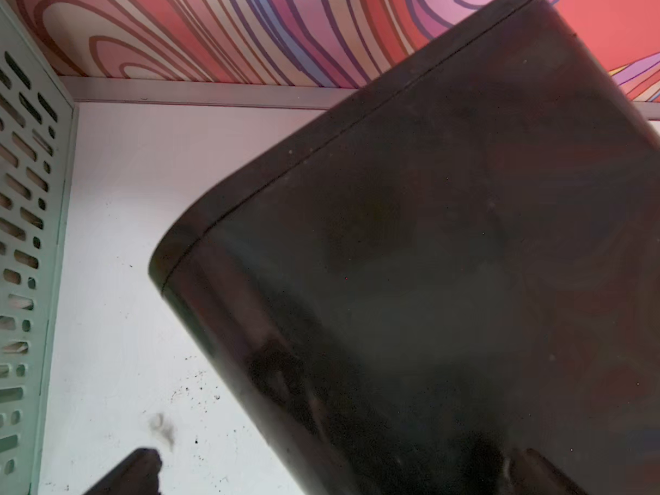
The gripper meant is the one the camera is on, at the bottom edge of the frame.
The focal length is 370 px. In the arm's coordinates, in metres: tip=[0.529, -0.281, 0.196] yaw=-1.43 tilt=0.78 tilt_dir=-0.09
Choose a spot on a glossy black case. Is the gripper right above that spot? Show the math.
Glossy black case: pixel (466, 290)
Going straight down, the gripper lands at: (331, 470)
Offset right in the image ≈ 0.040 m
Offset up in the image ≈ 0.046 m
Image right, in the arm's axes = (cos(yaw), sin(yaw)) = (cos(-1.43), sin(-1.43)) = (0.140, -0.990)
Image up, in the arm's axes = (-sin(yaw), cos(yaw)) = (0.990, 0.140)
Move = offset right * image right + offset up * image up = 0.040 * (0.140, -0.990) + 0.046 * (0.990, 0.140) = (0.051, -0.033) m
New position = tip + move = (0.529, -0.281) + (0.051, -0.033) = (0.580, -0.314) m
Length of the move = sqrt(0.051^2 + (-0.033)^2) = 0.061 m
Lined up (within 0.02 m)? 0.061 >= 0.02, so no
